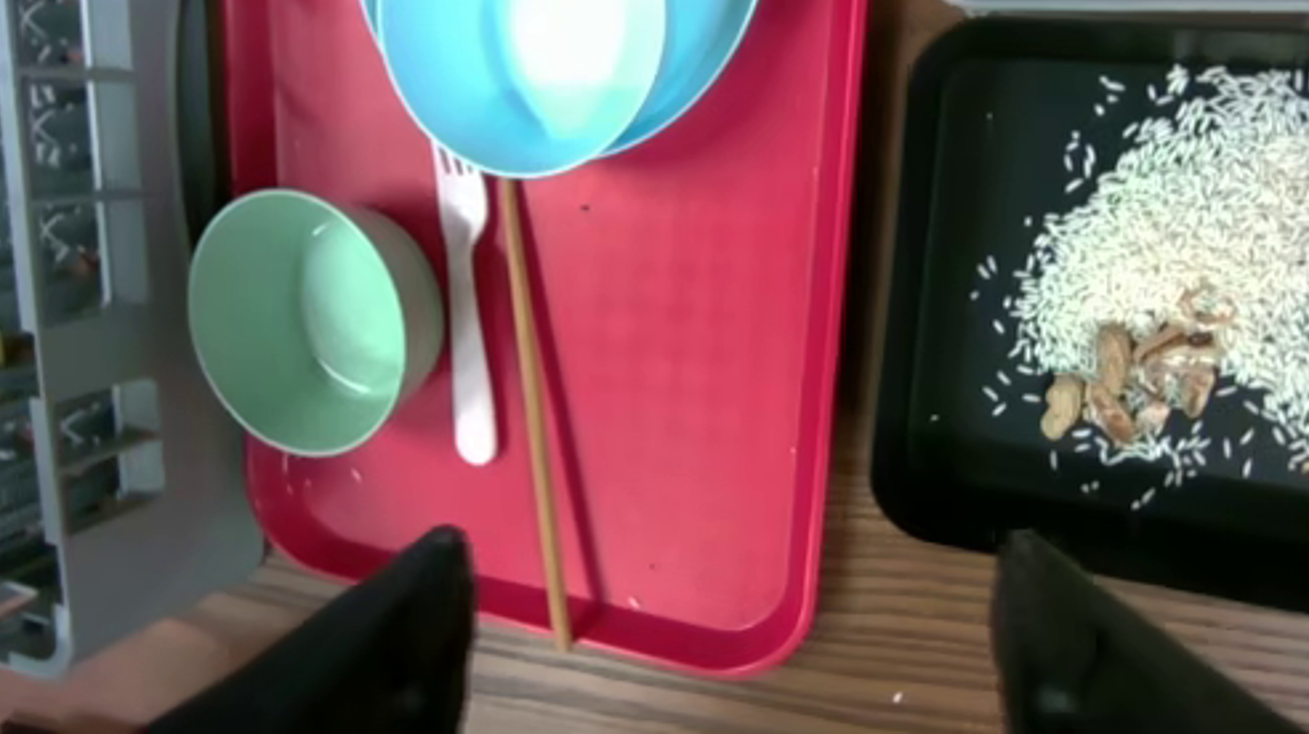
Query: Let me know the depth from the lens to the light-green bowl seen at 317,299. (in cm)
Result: roughly 42.1 cm
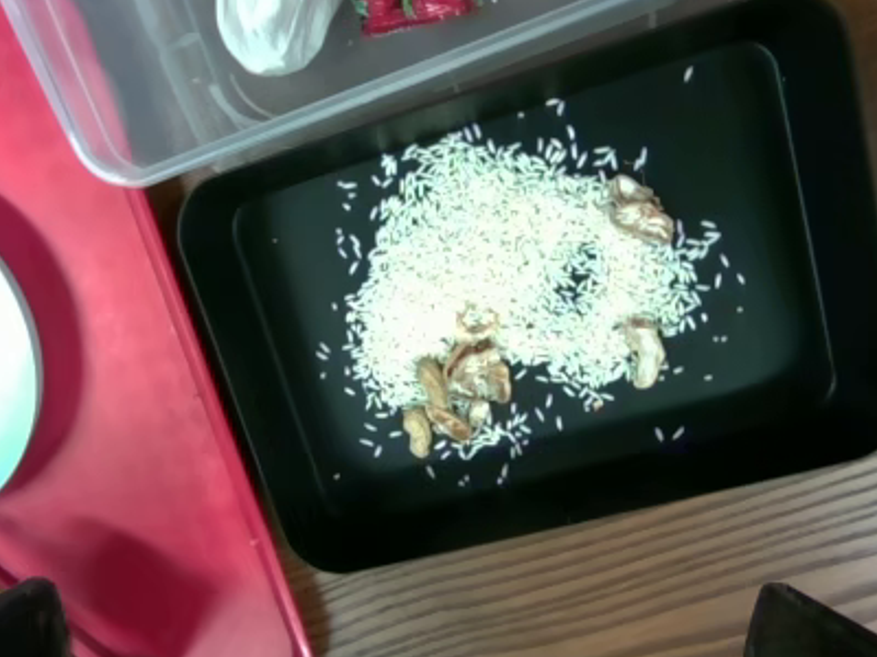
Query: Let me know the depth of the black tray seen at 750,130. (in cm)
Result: roughly 29.9 cm
